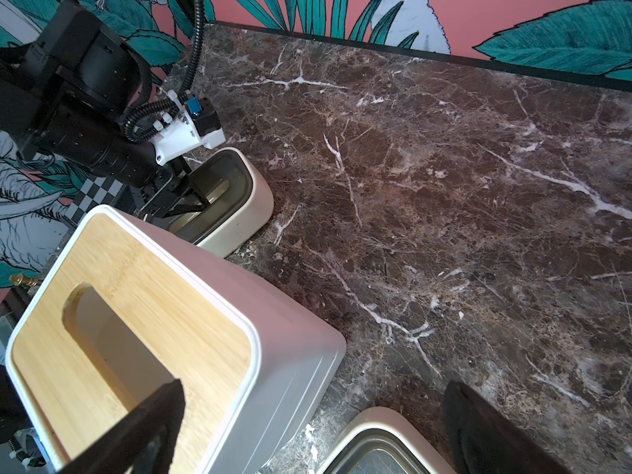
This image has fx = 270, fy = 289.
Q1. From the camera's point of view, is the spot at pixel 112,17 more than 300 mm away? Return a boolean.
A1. True

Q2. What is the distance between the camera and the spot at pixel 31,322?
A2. Roughly 182 mm.

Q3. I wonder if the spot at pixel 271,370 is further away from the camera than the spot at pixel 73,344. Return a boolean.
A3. False

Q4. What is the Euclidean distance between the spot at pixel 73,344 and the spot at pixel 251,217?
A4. Estimated: 251 mm.

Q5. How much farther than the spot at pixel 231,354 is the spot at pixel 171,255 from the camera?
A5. About 28 mm.

